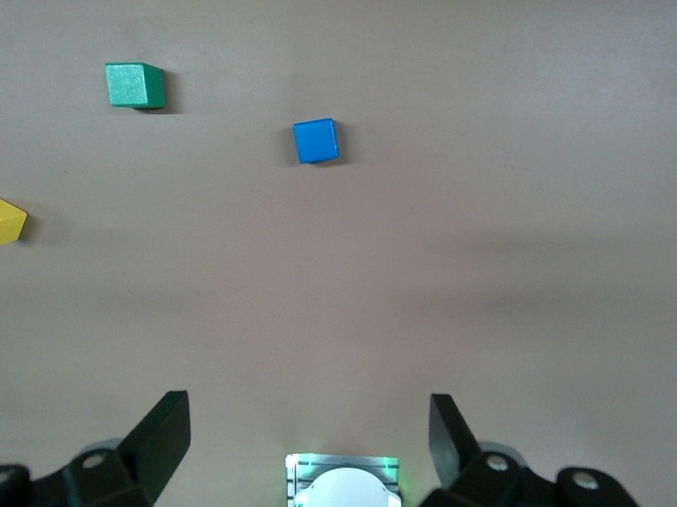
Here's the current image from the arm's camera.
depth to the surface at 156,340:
65.0 cm.
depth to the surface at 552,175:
56.2 cm.
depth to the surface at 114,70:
49.1 cm.
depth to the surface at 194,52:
52.9 cm.
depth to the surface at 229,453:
71.0 cm.
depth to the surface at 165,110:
55.1 cm.
